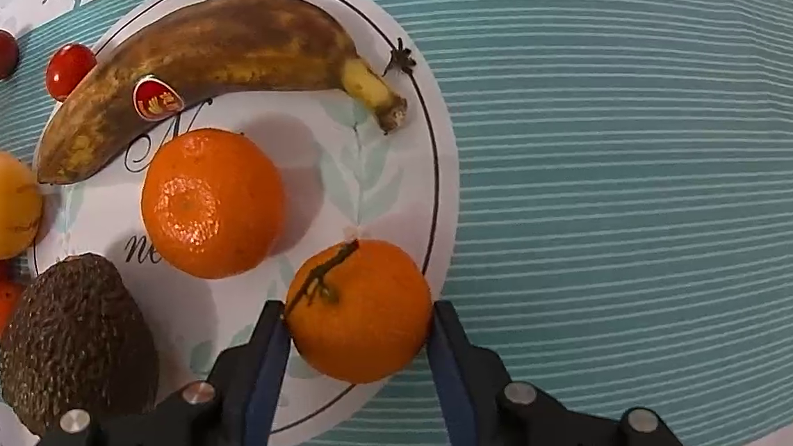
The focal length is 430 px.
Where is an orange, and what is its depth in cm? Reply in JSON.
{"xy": [210, 201], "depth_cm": 11.3}
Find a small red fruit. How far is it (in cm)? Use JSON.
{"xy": [76, 60], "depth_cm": 15.4}
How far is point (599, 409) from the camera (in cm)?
11.2
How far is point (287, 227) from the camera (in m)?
0.14
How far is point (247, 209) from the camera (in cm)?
11.5
